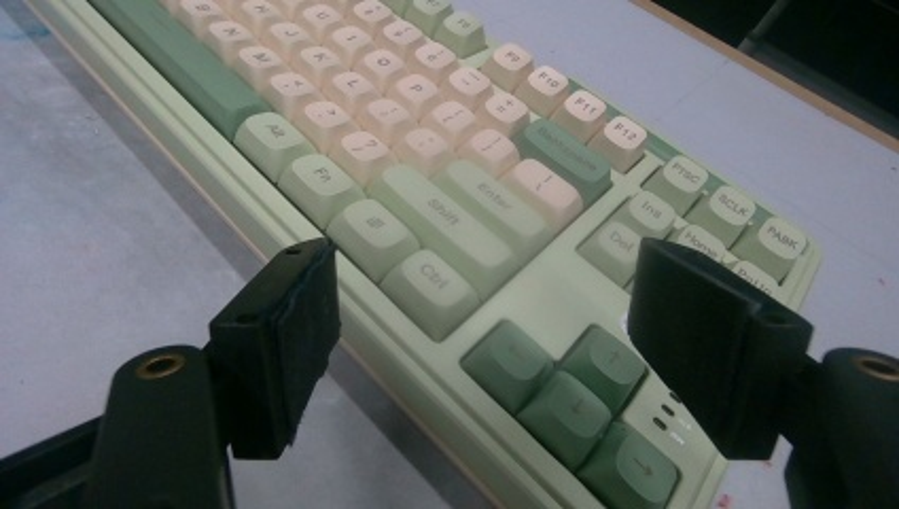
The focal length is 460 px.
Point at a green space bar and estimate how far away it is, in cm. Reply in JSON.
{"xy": [210, 85], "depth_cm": 15.2}
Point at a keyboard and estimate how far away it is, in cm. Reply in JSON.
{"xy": [363, 126], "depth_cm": 16.0}
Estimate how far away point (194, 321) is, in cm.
13.1
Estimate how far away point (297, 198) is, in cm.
13.8
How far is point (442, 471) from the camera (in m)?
0.122
